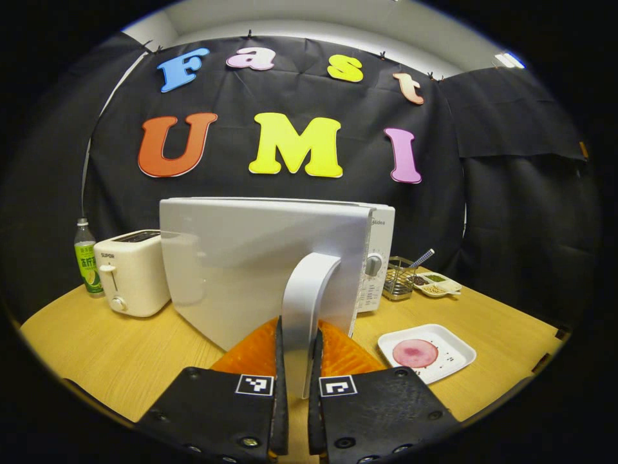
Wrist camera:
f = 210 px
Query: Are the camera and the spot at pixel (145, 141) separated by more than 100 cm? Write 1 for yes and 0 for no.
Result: 0
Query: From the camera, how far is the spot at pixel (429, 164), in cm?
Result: Depth: 82.6 cm.
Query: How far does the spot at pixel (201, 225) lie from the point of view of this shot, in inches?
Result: About 7.2 in.
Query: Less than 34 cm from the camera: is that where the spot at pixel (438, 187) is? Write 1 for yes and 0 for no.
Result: 0
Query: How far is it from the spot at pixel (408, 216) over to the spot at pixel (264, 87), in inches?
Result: 34.4 in
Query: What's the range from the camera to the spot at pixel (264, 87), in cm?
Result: I'd say 63.1 cm.
